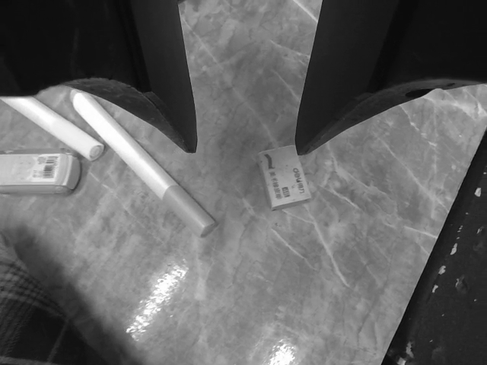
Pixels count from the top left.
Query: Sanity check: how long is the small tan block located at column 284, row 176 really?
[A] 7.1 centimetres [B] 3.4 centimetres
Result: B
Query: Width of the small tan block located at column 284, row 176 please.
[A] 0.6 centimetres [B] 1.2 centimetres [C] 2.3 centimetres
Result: C
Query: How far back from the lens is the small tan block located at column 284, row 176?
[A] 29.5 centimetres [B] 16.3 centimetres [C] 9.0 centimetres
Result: B
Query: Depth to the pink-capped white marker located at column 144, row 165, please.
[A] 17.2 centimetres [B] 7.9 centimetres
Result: A
